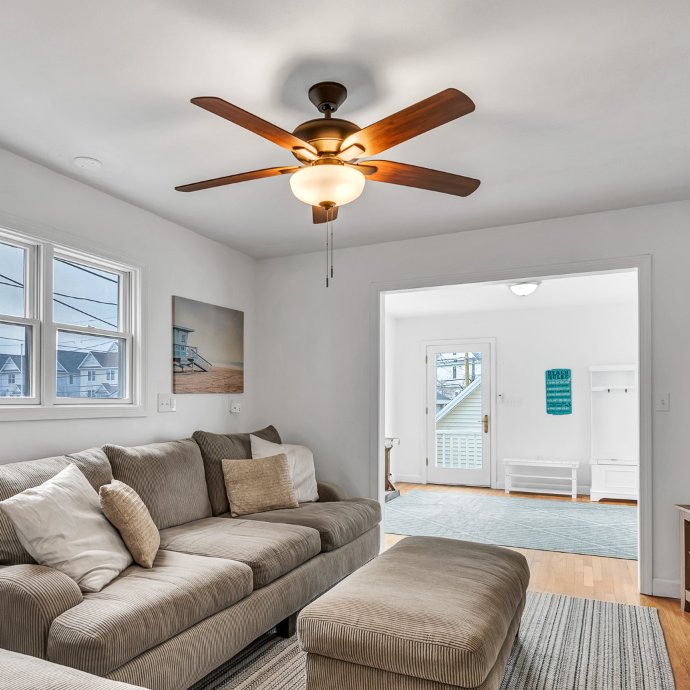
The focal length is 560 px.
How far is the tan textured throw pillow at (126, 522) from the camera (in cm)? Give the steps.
Endpoints: (100, 486), (152, 565)
Actual size ≈ 42.8 cm
Size in pixels = √((152 - 100)² + (565 - 486)²) = 95 px
Depth = focal length × actual size / size in pixels = 560 × 42.8 / 95 = 252.3 cm
